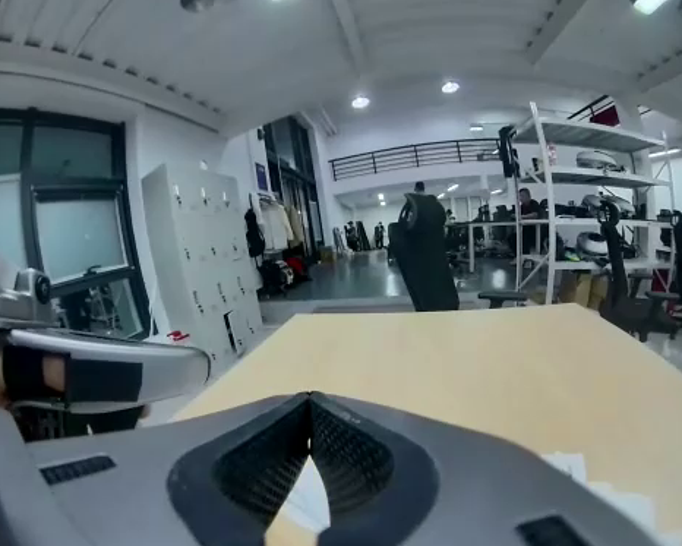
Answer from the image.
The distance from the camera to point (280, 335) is 0.62 m.
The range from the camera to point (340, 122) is 4.37 m.
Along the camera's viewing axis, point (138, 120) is 1.26 m out.
